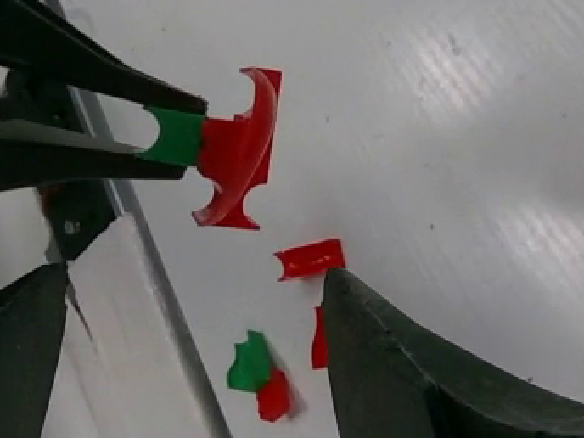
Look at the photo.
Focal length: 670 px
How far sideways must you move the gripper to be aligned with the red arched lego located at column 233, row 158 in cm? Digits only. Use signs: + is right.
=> 1.0
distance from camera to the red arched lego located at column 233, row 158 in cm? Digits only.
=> 18.7
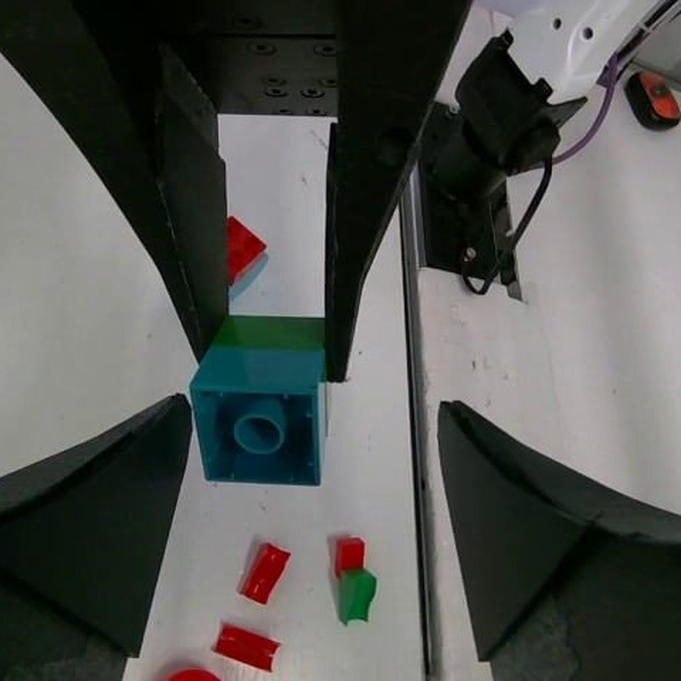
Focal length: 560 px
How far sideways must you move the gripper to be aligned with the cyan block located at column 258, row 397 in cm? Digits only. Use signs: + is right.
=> -1.3
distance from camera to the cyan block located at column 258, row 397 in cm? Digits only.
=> 14.0
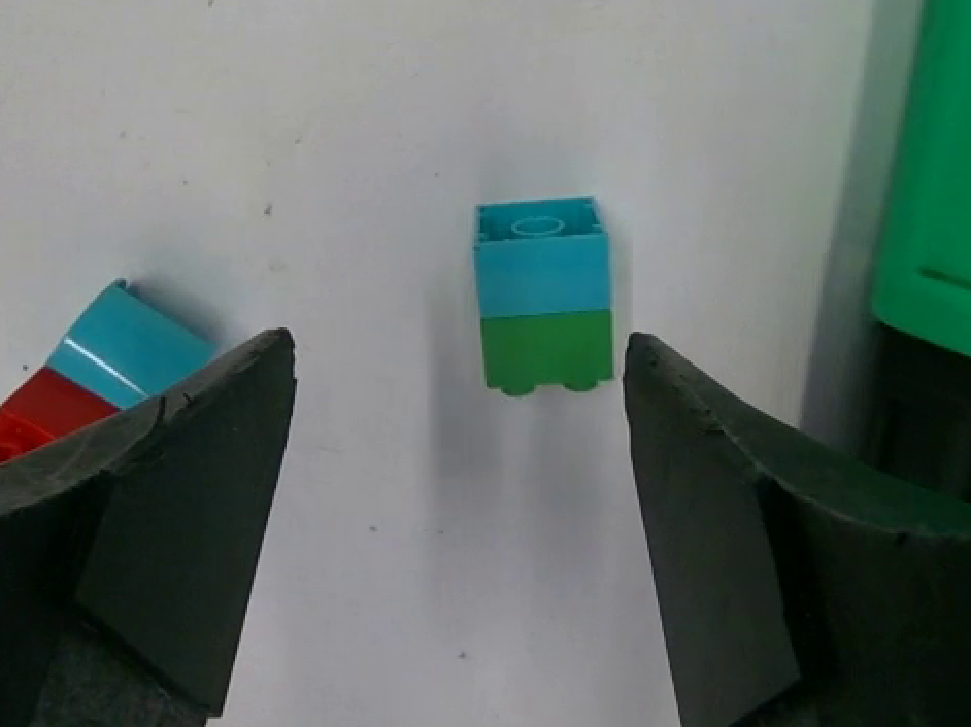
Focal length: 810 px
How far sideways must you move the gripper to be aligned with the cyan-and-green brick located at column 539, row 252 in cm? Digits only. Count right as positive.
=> 1.7
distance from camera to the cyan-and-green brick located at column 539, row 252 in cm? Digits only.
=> 18.8
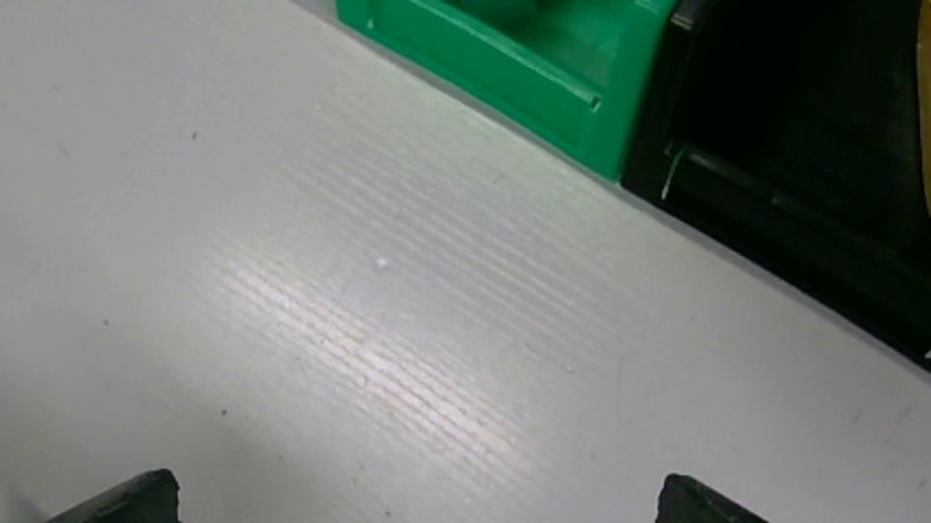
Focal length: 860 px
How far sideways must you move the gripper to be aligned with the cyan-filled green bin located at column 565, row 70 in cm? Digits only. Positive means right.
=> 4.1
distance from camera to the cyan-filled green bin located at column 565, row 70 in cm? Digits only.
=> 26.6
